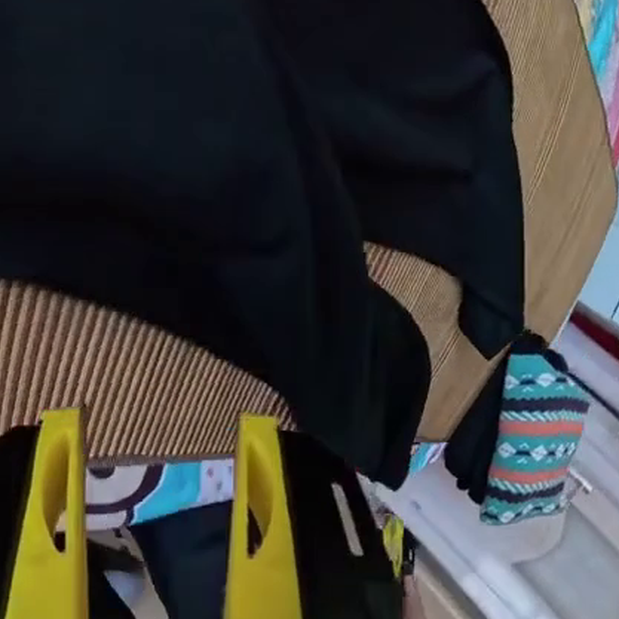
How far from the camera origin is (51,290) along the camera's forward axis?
6.89 inches

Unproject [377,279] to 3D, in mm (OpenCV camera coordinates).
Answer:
(61, -27, 387)

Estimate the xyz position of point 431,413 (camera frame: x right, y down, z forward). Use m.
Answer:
(0.199, 0.153, 0.664)

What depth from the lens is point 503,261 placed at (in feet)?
1.584

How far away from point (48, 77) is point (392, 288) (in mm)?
339

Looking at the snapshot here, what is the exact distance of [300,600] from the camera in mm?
65

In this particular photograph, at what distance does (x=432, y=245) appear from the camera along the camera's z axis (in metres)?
0.413

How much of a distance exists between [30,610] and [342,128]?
0.281 meters

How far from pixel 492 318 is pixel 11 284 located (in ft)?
1.601

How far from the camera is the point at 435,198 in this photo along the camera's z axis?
382 mm

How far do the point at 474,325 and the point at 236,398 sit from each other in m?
0.327

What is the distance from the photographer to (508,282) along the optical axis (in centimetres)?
49.2

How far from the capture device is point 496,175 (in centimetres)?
42.6

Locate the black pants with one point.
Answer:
(36, 21)

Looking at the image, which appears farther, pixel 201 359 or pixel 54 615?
pixel 201 359

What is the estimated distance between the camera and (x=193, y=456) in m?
0.301

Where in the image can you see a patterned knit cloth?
(538, 422)

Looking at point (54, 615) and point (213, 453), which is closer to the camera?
point (54, 615)
